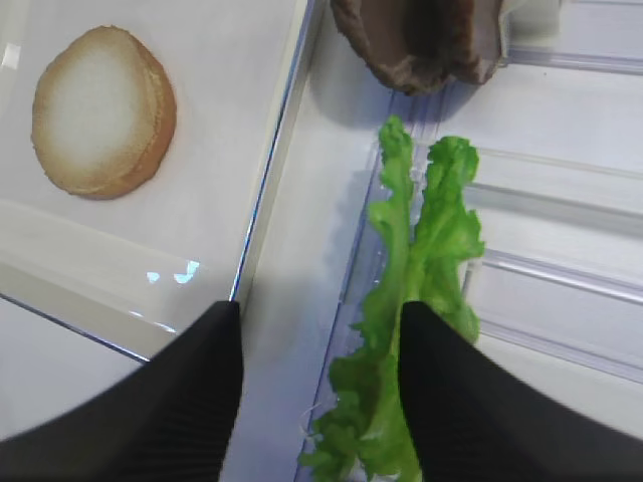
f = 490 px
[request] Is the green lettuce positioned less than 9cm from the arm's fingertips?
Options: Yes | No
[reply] Yes
